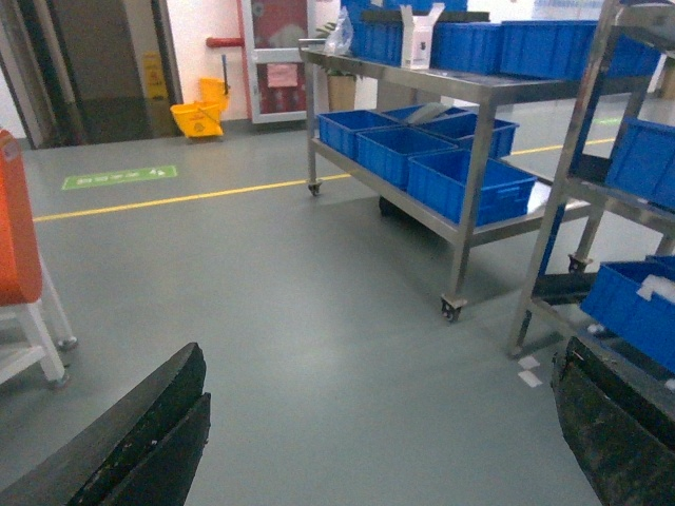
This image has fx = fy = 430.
1. What's the depth of the orange-and-white cart near (20,274) in this frame? (in centimeters) Tell me briefly.
Looks like 107 cm.
2. Determine whether point (627,307) or point (190,332) is closer to the camera. Tell me briefly.
The closer one is point (627,307).
3. Looking at this photo, would you say point (651,149) is nearer to the camera than point (555,65)? Write 1 for yes and 0 for no.
1
4. Please tell me the depth of point (656,173) as seen from the camera. (in centimeters) Tell me briefly.
103 cm.
5. What is the distance between the camera and point (489,213)? (in centimeters) Tell me briefly.
Depth: 157 cm.
6. What is the depth value of point (489,31)? (in centimeters) Tell me briefly.
Roughly 158 cm from the viewpoint.
